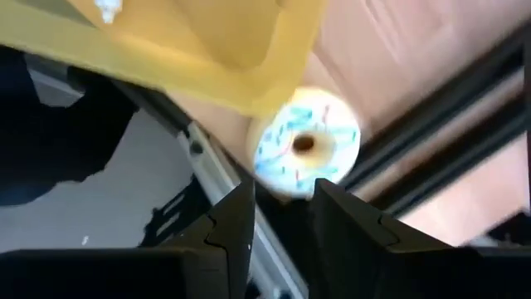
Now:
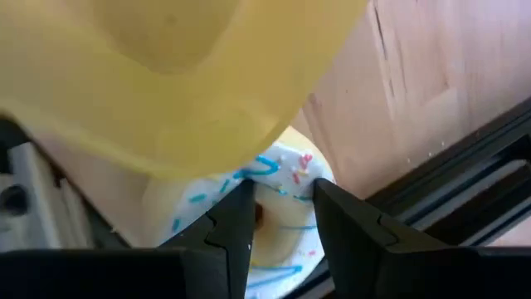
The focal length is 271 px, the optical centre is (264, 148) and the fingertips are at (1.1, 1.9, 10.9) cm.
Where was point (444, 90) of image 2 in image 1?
[440, 26]
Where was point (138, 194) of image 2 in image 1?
[245, 131]
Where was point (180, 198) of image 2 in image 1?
[262, 134]
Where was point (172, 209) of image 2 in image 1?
[258, 142]
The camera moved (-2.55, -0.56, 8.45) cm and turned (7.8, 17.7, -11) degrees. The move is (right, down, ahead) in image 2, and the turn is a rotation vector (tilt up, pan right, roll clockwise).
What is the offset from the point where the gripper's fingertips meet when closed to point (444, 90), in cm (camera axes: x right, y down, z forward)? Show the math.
Match in image 1: (440, 26)
Lens distortion: small
With the camera's turn undone = (440, 26) rotated by (-7.8, -17.7, 11) degrees = (347, 103)
Shift in x = 347 − 444 = -97 px
Pixels from centre = 347 − 264 = 83 px
Depth = (focal length × move right − pixels from centre × move ahead) / shift = (271 × (-2.55) − 83 × 8.45) / (-97) = (-691.05 − 701.35) / (-97) = -1392.4 / (-97) = 14.4 cm
Right of the camera = (x − centre x) × depth / focal length = (444 − 264) × 14.4 / 271 = 9.6 cm
Down from the camera = (y − centre y) × depth / focal length = (90 − 148) × 14.4 / 271 = -3.1 cm
From the fingertips = (right, down, depth) − fingertips = (9.6, -3.1, 14.4) − (1.1, 1.9, 10.9) = (8.5, -5.0, 3.5) cm
Would closing now pinch that exact spot? no
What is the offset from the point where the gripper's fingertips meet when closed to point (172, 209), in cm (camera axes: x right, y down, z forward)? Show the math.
Match in image 1: (258, 142)
Lens distortion: small
With the camera's turn undone = (258, 142) rotated by (-7.8, -17.7, 11) degrees = (169, 170)
Shift in y = 170 − 209 = -39 px
Pixels from centre = 170 − 148 = 22 px
Depth = (focal length × move down − pixels from centre × move ahead) / shift = (271 × (-0.56) − 22 × 8.45) / (-39) = (-151.76 − 185.9) / (-39) = -337.66 / (-39) = 8.7 cm
Right of the camera = (x − centre x) × depth / focal length = (172 − 264) × 8.7 / 271 = -3.0 cm
Down from the camera = (y − centre y) × depth / focal length = (209 − 148) × 8.7 / 271 = 2.0 cm
From the fingertips = (right, down, depth) − fingertips = (-3.0, 2.0, 8.7) − (1.1, 1.9, 10.9) = (-4.1, 0.1, -2.2) cm
Would closing now pinch that exact spot? maybe
